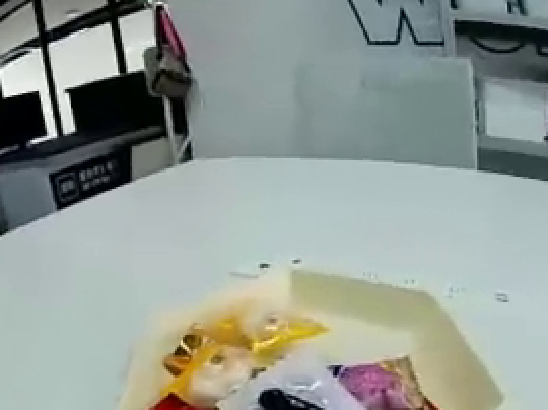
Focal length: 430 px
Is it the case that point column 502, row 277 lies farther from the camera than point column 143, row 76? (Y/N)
N
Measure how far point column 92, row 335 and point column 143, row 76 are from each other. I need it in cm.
My estimate is 300 cm.
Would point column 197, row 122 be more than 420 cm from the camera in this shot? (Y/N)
N
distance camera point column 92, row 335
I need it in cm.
Estimated at 31 cm.
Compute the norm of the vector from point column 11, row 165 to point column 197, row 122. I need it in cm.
Estimated: 114 cm.
